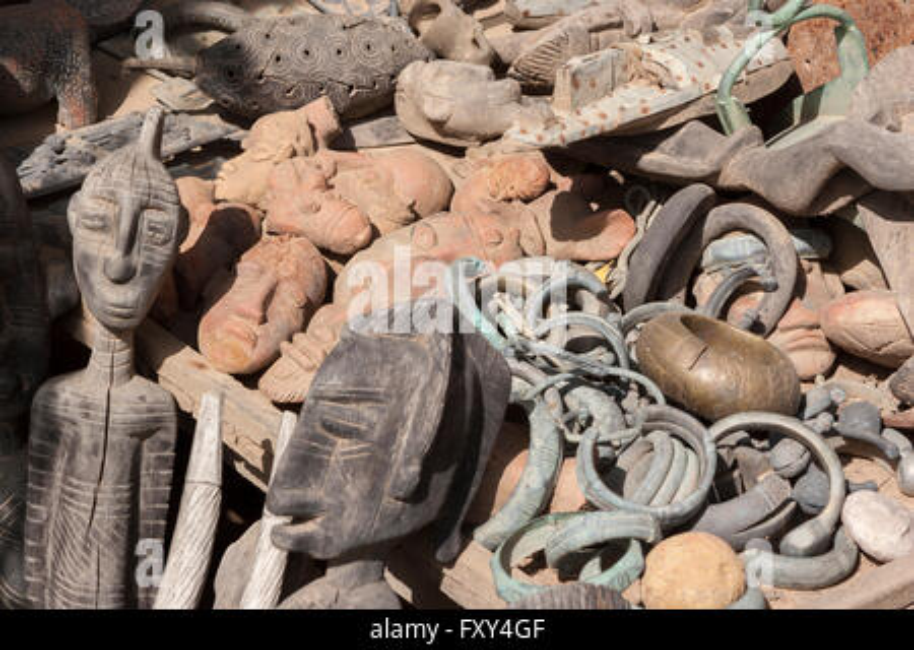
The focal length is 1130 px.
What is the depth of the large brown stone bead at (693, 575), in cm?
293.6
